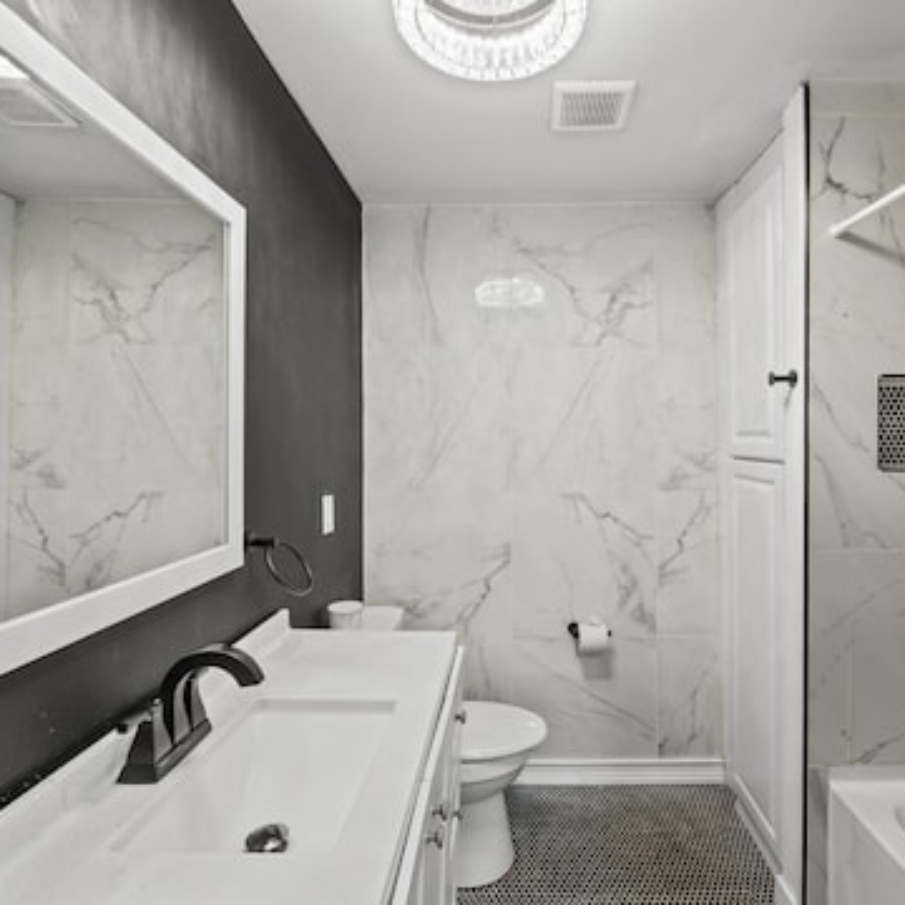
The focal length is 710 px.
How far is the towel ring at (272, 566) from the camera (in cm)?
172.9
